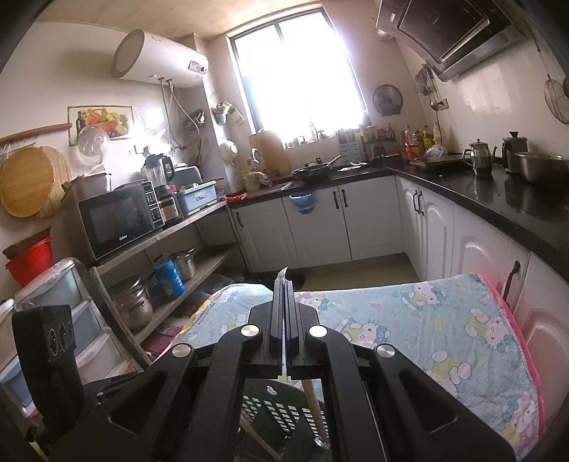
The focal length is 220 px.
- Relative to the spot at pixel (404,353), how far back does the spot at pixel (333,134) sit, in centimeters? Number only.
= 156.1
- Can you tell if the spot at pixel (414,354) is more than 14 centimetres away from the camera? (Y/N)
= Y
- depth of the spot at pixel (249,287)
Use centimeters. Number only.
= 68.3
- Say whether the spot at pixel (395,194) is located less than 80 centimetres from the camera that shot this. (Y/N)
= N
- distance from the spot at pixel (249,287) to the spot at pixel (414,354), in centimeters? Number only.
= 52.3
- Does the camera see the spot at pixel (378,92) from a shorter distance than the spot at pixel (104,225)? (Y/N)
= N
